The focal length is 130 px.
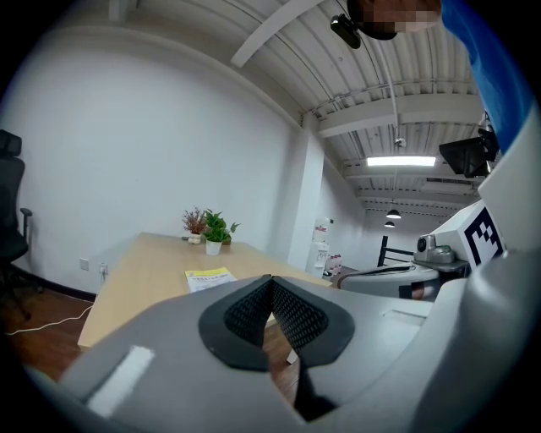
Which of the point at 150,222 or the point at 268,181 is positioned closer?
the point at 150,222

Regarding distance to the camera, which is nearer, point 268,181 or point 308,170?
point 268,181

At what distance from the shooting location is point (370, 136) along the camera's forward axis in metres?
1.868

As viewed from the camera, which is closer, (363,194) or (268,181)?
(268,181)

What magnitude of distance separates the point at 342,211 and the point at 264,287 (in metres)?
4.070

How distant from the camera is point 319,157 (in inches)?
78.15

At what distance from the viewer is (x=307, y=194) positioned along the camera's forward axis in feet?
5.850

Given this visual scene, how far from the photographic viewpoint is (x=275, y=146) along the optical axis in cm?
163.8

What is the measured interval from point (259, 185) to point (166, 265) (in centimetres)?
125.4

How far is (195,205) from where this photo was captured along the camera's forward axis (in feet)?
3.505

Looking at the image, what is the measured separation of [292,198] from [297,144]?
2.994 ft

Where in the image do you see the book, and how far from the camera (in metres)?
(209,278), 0.460 metres

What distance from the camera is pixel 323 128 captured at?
5.917ft

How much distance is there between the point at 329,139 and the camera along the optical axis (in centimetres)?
245.4

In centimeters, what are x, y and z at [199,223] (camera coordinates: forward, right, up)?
(91.5, -54.1, -8.4)

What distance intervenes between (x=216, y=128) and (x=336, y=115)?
1.860 meters

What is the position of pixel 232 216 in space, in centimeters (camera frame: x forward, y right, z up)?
(132.9, -38.4, -3.4)

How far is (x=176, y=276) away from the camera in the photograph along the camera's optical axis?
1.347 feet
